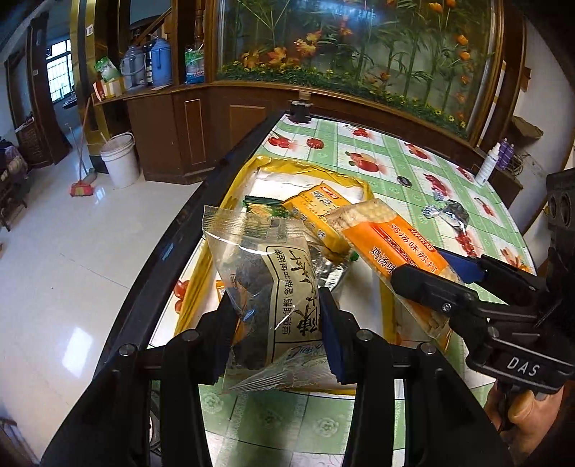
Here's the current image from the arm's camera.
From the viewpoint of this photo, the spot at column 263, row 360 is 9.8 cm away.
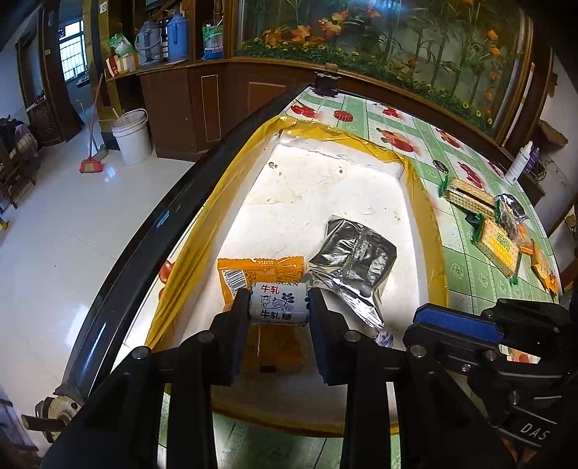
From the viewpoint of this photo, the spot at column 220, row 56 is 97.2 cm away.
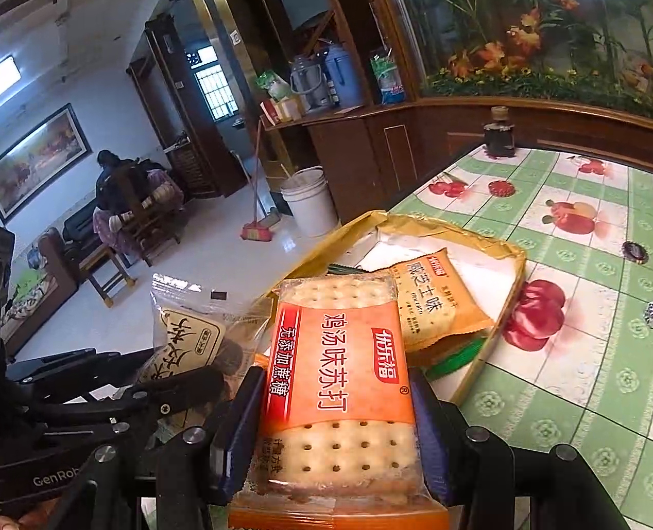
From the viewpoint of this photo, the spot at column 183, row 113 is 311.9 cm away.
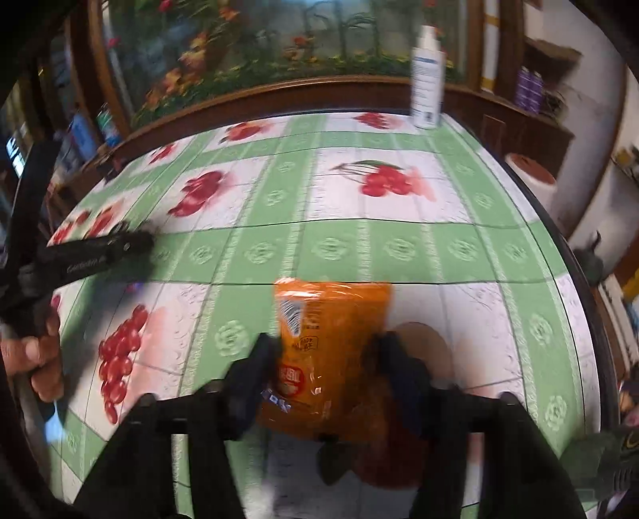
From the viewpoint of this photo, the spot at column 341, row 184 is 21.7 cm away.
